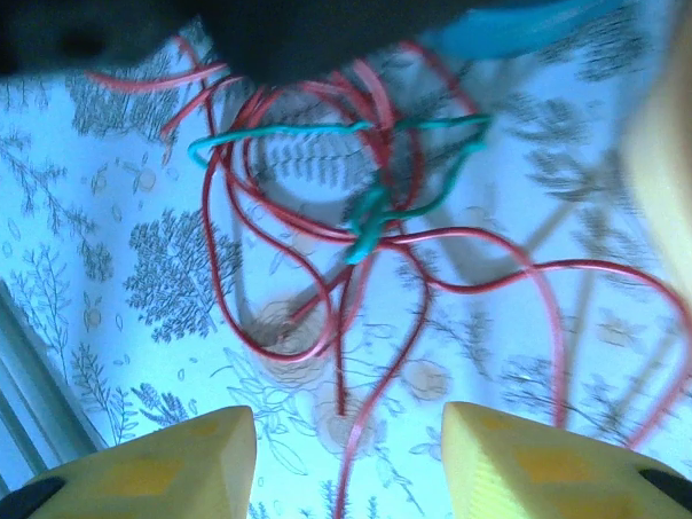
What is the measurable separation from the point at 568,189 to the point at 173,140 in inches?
6.41

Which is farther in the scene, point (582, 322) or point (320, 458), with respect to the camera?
point (320, 458)

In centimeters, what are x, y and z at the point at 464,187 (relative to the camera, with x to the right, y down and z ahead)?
(4.4, -2.7, 16.7)

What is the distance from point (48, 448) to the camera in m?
0.226

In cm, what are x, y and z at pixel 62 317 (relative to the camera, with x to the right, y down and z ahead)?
(-14.0, 2.9, 21.8)

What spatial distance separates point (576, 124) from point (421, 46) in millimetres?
63

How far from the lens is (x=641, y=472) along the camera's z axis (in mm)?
63

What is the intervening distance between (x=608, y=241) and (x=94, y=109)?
0.225m

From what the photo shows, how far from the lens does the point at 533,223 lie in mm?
162

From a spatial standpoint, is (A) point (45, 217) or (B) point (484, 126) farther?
(A) point (45, 217)

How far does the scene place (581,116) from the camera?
0.156m

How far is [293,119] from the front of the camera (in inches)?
7.15

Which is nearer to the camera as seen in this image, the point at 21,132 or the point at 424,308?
the point at 424,308

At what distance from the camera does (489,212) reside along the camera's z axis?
166 mm

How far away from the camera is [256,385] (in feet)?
0.636

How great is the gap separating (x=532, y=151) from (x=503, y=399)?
92mm

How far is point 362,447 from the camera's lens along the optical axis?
18.3cm
